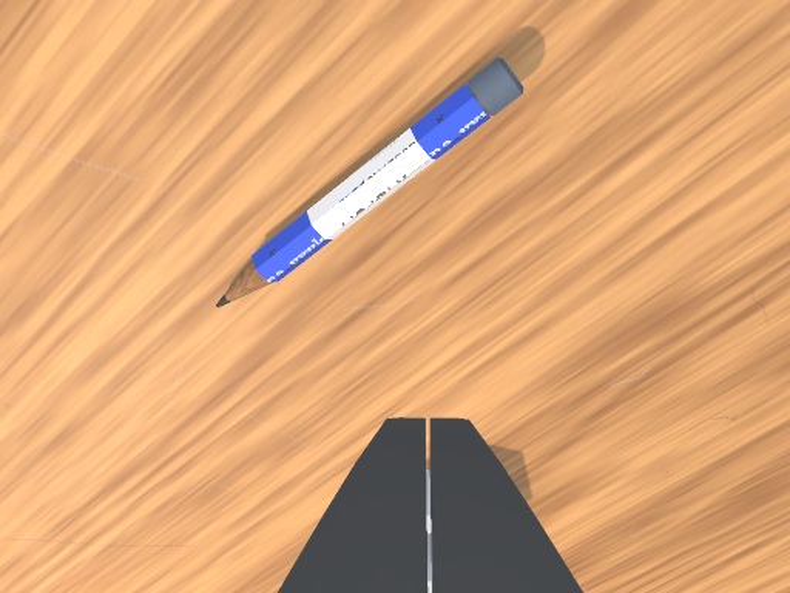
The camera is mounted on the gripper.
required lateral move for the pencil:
left
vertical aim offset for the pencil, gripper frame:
up: 1.3 centimeters
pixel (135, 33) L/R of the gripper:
left
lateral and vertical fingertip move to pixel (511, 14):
right: 2.0 centimeters; up: 5.0 centimeters
